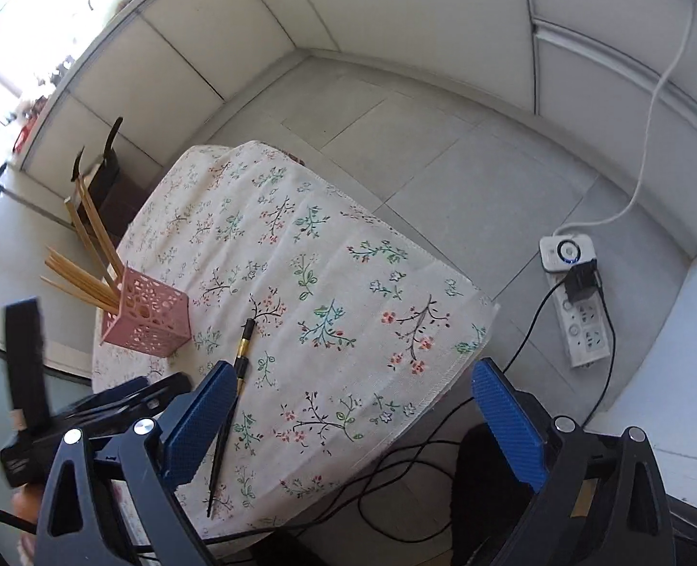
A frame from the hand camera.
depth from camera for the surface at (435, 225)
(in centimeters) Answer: 53.5 cm
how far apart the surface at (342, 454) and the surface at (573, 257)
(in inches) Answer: 16.5 in
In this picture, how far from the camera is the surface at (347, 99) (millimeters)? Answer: 809 mm
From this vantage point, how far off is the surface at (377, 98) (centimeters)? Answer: 74.9 cm
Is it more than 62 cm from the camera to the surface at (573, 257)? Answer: no
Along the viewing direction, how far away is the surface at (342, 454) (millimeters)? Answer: 203 mm
